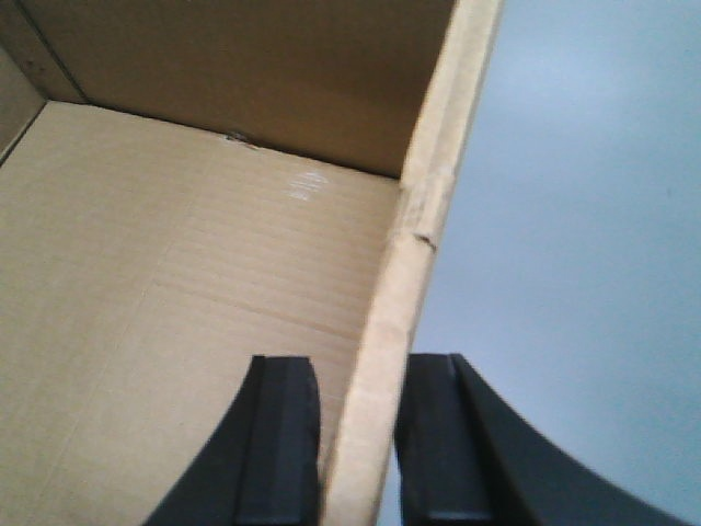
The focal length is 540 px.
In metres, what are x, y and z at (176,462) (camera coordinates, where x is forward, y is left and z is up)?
(0.273, 0.087, -0.109)

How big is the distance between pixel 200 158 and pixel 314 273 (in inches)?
4.51

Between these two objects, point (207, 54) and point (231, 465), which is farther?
point (207, 54)

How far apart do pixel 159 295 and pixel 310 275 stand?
87 mm

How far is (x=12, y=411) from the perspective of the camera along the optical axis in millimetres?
289

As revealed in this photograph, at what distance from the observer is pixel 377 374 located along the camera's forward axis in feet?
0.30

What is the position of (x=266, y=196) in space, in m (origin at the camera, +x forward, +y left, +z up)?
(0.341, 0.053, 0.031)

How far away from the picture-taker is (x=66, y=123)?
37.8 cm

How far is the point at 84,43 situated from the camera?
1.049 feet

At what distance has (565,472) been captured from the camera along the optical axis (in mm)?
70

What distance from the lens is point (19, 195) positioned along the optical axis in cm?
35.5

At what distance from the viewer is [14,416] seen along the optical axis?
0.947 feet

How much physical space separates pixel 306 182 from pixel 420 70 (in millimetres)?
112

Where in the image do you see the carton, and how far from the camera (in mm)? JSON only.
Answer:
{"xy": [186, 285], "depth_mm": 314}

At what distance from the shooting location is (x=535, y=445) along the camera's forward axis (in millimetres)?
77

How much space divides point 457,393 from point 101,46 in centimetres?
31.1

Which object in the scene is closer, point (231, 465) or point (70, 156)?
point (231, 465)
